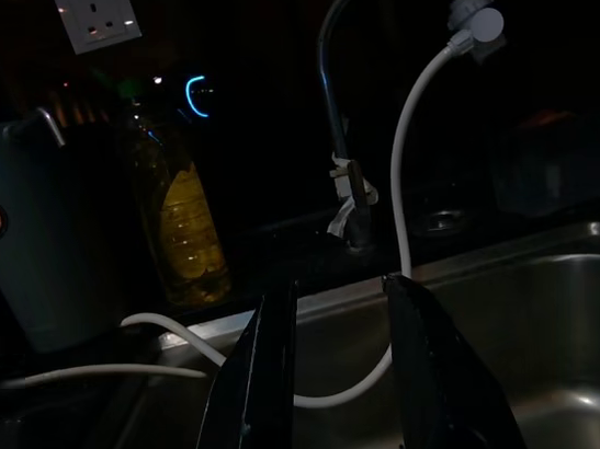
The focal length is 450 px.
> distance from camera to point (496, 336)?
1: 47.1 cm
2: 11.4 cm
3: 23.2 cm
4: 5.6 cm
1
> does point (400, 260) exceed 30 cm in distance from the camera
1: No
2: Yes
2
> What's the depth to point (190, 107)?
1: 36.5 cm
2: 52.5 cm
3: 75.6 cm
2
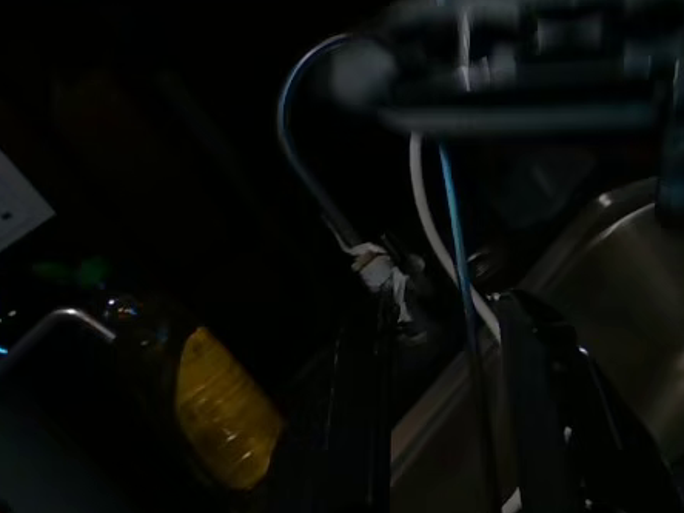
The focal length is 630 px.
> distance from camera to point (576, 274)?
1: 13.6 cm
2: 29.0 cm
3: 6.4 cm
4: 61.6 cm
4
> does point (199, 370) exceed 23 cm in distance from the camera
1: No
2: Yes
2
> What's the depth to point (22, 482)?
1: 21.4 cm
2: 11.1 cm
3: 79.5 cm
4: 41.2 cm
4
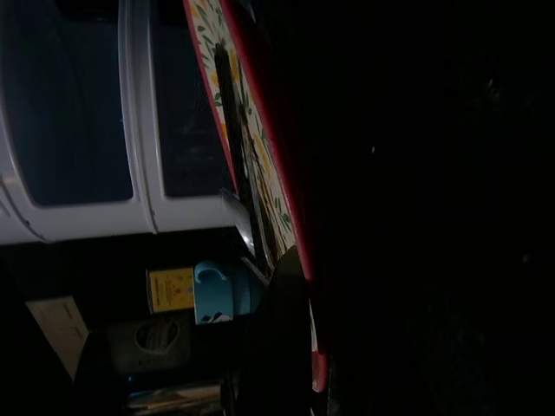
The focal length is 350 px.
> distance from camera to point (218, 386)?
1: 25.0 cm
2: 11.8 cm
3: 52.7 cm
3
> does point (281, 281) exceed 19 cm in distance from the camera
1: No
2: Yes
1
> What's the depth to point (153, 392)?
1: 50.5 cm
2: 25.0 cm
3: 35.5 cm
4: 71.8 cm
1
